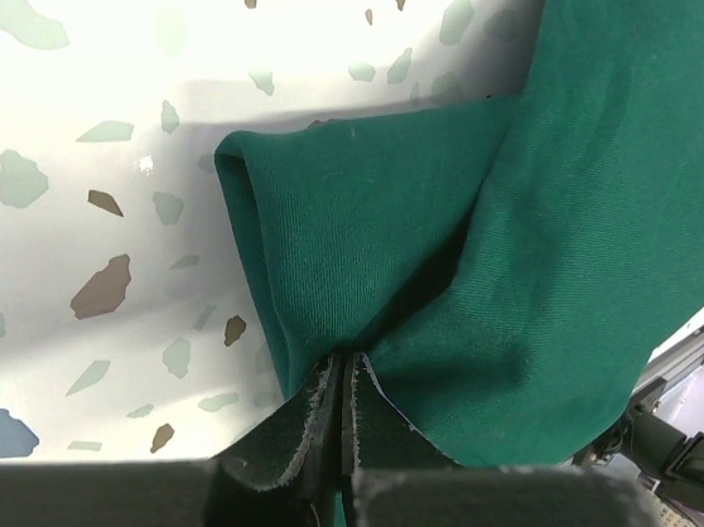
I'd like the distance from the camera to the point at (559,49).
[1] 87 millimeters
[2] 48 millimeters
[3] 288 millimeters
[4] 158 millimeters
4
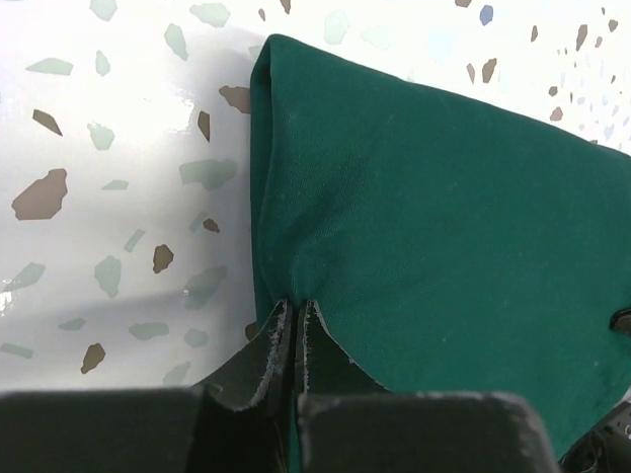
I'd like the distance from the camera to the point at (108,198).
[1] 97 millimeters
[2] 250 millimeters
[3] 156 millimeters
3
